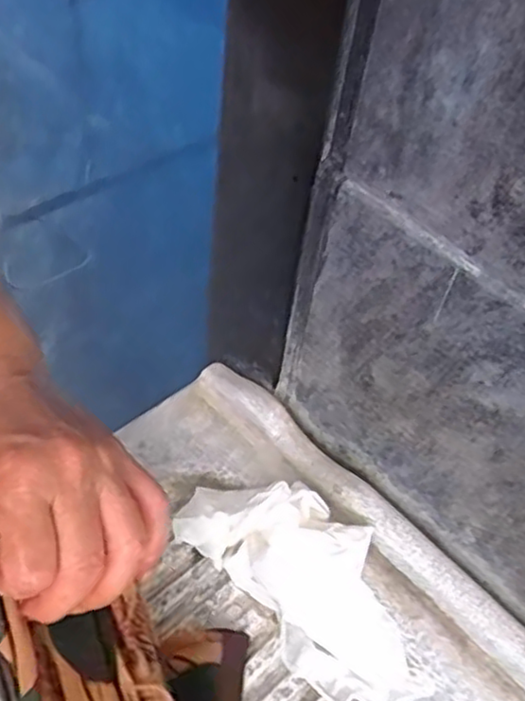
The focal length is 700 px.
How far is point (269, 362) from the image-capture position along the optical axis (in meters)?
0.417

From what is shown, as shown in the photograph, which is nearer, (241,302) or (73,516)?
(73,516)

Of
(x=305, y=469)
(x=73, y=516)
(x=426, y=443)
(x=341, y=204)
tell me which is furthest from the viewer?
(x=305, y=469)

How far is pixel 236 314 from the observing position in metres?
0.423

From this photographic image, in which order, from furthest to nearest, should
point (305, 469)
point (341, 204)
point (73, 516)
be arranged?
point (305, 469) > point (341, 204) > point (73, 516)

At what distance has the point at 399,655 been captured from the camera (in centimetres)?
36.5

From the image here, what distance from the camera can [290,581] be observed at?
0.362 metres

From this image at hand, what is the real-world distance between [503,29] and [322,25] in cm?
8.6

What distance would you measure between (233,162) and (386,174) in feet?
0.399

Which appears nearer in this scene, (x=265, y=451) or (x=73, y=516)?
(x=73, y=516)

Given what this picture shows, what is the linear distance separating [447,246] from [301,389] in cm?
16.1

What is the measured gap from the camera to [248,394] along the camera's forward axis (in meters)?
0.422

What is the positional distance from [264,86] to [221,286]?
126 millimetres

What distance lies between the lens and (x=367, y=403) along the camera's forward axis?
373mm

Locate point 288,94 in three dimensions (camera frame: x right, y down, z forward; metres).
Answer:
(0.012, -0.116, 0.320)

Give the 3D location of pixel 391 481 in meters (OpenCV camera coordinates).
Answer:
(0.071, 0.073, 0.389)

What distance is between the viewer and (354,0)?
25.1 cm

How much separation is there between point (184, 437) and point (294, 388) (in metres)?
0.072

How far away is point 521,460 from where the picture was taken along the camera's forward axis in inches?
12.02

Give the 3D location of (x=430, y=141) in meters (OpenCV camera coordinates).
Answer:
(0.062, -0.077, 0.261)

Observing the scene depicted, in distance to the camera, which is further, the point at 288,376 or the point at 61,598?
the point at 288,376

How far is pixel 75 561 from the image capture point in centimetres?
27.6

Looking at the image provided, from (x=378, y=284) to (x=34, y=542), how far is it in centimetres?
18.3
